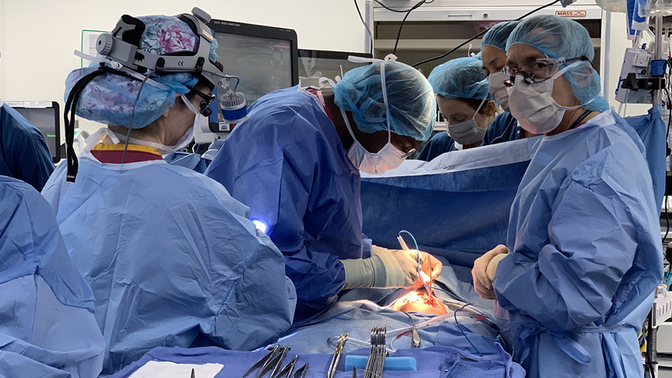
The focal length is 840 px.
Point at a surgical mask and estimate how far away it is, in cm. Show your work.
Pixel: (537, 103)
Opposite edges: (513, 115), (582, 63)
Apparent span = sqrt((582 - 513)^2 + (115 - 63)^2) = 86 px
Real span: about 18.0 cm
Depth = focal length * real span / apparent span = 840 * 18.0 / 86 = 175.8 cm
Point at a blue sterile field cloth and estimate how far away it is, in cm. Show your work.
Pixel: (448, 201)
Opposite edges: (363, 226), (521, 178)
Apparent span = sqrt((521 - 363)^2 + (226 - 178)^2) = 165 px
Real span: about 40.9 cm
Depth = focal length * real span / apparent span = 840 * 40.9 / 165 = 208.2 cm
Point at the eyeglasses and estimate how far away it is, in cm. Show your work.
Pixel: (536, 70)
Opposite edges: (504, 80), (587, 58)
Apparent span = sqrt((587 - 504)^2 + (80 - 58)^2) = 86 px
Real span: about 17.8 cm
Depth = focal length * real span / apparent span = 840 * 17.8 / 86 = 173.9 cm
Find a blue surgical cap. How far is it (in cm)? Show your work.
Pixel: (125, 90)
Opposite edges: (87, 119), (196, 36)
Apparent span = sqrt((196 - 87)^2 + (119 - 36)^2) = 137 px
Real span: about 25.5 cm
Depth = focal length * real span / apparent span = 840 * 25.5 / 137 = 156.4 cm
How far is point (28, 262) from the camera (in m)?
1.21
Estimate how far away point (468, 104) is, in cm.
232.5
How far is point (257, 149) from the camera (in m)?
1.80
